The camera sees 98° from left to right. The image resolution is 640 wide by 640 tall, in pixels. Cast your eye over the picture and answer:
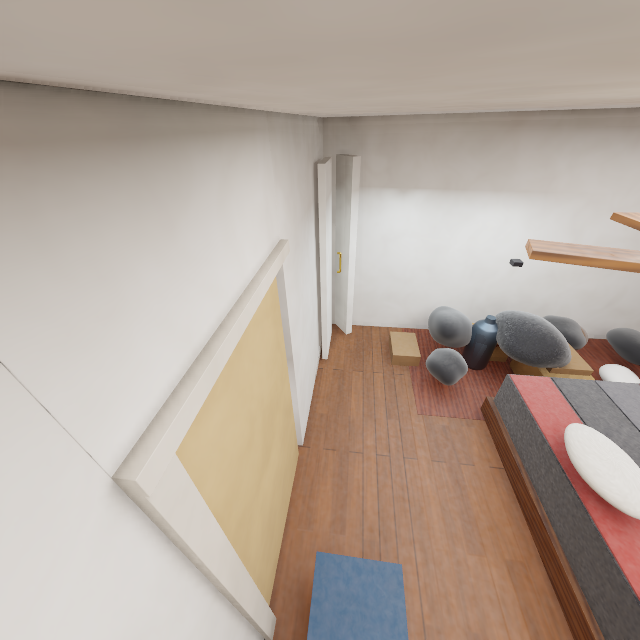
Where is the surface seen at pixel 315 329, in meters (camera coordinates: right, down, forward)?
(-0.053, 0.113, 3.280)

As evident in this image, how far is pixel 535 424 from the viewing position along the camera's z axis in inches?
88.39

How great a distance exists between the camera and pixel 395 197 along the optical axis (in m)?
3.278

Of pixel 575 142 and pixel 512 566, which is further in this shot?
pixel 575 142

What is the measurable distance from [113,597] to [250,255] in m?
1.008

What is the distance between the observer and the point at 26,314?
0.367m

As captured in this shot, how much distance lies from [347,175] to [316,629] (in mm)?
3624

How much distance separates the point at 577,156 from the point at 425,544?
3.933 meters

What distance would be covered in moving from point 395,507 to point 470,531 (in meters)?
0.577

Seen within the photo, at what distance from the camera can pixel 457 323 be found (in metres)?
3.320

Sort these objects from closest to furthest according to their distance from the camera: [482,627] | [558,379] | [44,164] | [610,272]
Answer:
[44,164] < [482,627] < [558,379] < [610,272]

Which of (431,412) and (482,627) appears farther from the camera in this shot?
(431,412)

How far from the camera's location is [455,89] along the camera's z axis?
583mm

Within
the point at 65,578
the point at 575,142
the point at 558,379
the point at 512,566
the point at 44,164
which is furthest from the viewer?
the point at 575,142

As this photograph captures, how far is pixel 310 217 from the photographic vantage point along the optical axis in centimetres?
251.4

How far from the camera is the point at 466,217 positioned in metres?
3.306

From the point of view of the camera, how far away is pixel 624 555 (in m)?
1.549

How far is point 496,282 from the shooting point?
372.4 cm

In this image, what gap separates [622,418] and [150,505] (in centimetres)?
329.9

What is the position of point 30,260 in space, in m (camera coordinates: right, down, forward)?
(-0.386, -0.079, 0.368)

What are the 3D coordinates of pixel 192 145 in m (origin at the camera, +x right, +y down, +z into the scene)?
(-0.326, -0.446, 0.707)

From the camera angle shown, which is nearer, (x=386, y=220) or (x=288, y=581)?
(x=288, y=581)

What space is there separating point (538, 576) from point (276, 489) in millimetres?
1959
